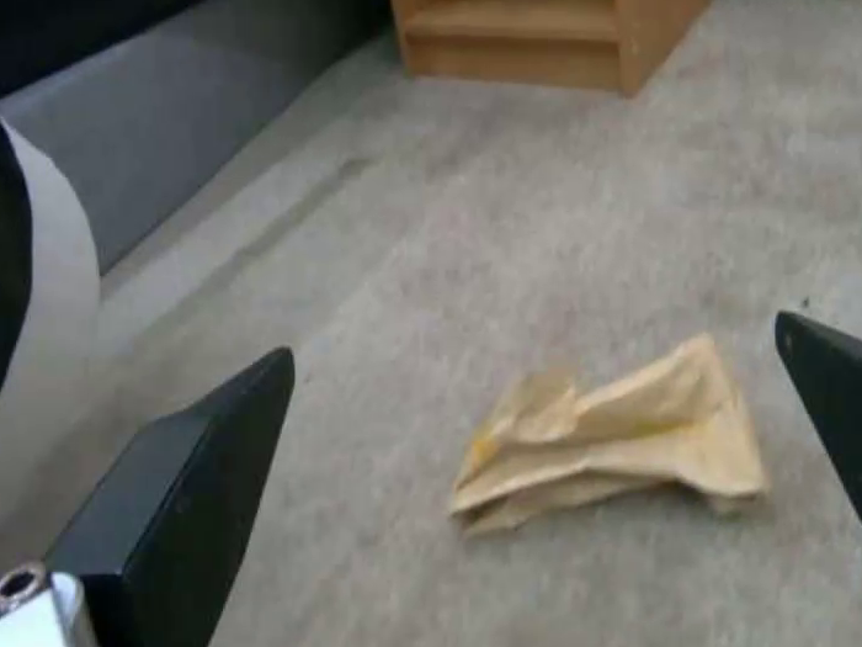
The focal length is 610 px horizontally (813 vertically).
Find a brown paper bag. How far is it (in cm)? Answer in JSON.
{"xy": [671, 423], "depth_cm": 36.7}
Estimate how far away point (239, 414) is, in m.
0.105
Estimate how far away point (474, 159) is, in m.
0.755
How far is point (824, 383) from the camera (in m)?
0.112
